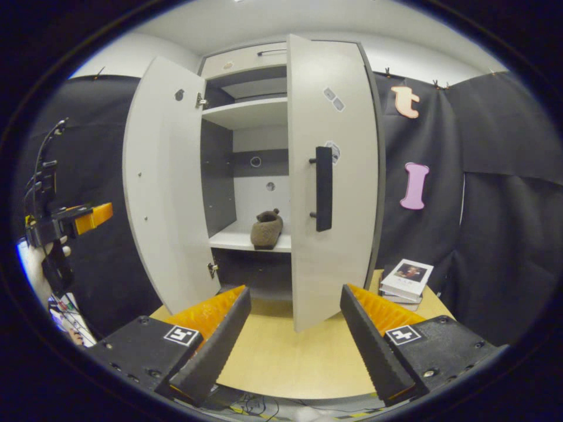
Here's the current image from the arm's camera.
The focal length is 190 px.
The spot at pixel (415, 279) closer than 1300 mm to the lens? Yes.
The spot at pixel (218, 231) closer than 450 mm to the lens? No.
The spot at pixel (327, 339) closer than 300 mm to the lens? No.
The spot at pixel (436, 175) closer than 500 mm to the lens? No.
